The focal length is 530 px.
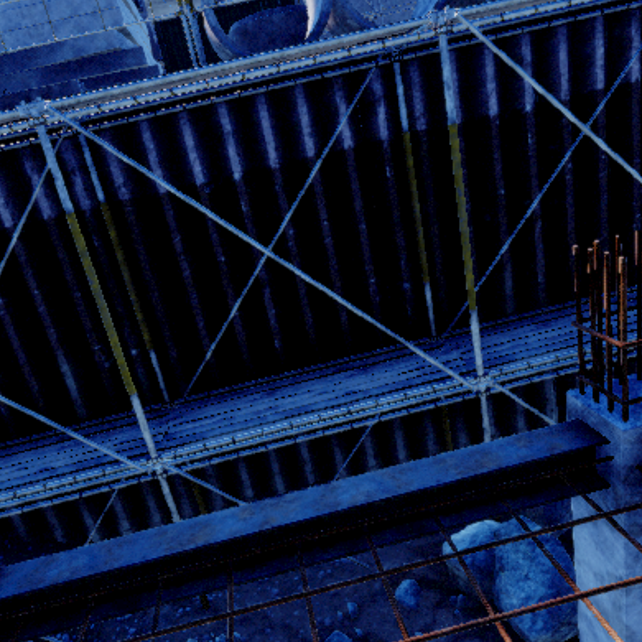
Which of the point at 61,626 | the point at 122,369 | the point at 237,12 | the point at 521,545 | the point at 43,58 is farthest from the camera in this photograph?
the point at 237,12

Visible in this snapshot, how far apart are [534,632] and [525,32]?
6965mm

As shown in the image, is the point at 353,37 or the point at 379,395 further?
the point at 379,395

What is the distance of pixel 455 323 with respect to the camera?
793 centimetres

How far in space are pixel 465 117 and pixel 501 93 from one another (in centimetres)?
59

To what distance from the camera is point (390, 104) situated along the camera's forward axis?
7.07m

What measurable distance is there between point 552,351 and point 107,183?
6.09 meters

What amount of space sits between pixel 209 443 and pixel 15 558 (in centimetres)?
421

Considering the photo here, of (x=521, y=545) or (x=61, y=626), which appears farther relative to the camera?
(x=521, y=545)

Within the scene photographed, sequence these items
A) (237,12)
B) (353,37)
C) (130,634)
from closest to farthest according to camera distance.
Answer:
1. (353,37)
2. (130,634)
3. (237,12)

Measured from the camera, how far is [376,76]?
6830 mm

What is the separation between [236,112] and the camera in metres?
6.75

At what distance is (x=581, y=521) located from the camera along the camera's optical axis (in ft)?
10.4

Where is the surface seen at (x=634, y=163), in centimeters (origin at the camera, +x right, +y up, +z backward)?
(439, 221, -777)

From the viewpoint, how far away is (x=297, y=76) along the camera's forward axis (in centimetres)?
666

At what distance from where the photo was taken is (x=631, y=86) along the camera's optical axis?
24.5 ft

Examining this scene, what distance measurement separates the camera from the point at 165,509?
8166mm

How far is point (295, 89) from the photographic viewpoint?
6701 millimetres

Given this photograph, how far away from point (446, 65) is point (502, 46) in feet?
7.76

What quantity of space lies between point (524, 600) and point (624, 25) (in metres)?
7.24

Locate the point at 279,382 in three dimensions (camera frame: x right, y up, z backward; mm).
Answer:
(-622, -892, -7516)

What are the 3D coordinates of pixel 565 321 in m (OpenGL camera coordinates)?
(3.40, -0.02, -7.62)

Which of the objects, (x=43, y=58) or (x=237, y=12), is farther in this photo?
(x=237, y=12)
